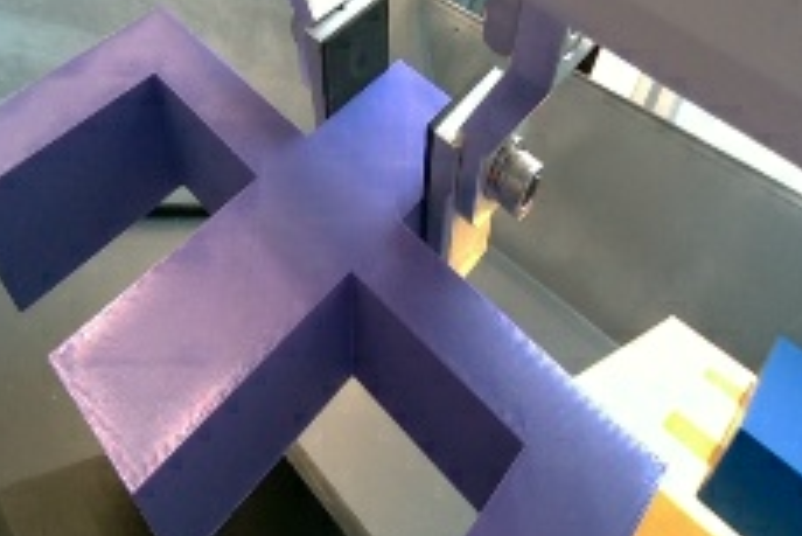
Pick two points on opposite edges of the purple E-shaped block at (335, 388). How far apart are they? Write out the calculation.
Real span ≈ 7.0 cm
Opposite edges: (138, 506), (484, 300)
Span in the image = sqrt((484 - 138)^2 + (506 - 300)^2) = 403 px
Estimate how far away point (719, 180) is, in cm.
45.3
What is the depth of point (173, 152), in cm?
15.6
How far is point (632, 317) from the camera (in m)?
0.489
